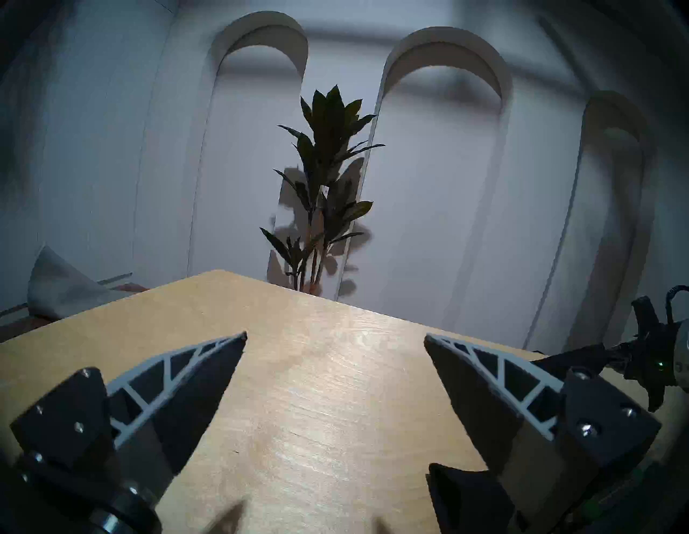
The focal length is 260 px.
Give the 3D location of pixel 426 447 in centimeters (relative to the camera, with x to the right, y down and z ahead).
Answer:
(8.1, 16.8, 22.2)

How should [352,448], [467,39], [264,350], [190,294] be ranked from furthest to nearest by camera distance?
[467,39], [190,294], [264,350], [352,448]

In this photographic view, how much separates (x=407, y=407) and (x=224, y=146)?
216.2 centimetres

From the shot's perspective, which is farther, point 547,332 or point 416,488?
point 547,332

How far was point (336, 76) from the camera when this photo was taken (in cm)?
150.9

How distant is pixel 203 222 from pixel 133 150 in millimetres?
770

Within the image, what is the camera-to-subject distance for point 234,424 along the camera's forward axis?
206 millimetres

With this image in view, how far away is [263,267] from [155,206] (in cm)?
97.7

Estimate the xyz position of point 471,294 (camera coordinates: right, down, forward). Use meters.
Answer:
(0.830, 0.185, 1.603)

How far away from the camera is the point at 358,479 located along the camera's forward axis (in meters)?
0.18

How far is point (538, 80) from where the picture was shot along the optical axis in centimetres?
129.9

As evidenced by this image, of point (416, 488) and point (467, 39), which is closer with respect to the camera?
point (416, 488)

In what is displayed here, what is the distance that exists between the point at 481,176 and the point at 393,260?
0.81 meters

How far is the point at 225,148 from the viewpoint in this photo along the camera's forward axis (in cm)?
190.0

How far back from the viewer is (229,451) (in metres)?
0.18

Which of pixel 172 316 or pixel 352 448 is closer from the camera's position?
pixel 352 448

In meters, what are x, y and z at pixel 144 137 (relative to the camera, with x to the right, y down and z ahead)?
(-1.516, -0.995, 1.782)

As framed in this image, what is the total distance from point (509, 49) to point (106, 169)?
277.6cm

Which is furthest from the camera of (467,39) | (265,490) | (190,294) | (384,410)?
(467,39)

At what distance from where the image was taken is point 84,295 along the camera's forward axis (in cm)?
140.6

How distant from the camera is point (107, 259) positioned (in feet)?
5.77

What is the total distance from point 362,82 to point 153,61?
160.7cm

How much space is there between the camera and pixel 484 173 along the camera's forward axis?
162.8 centimetres
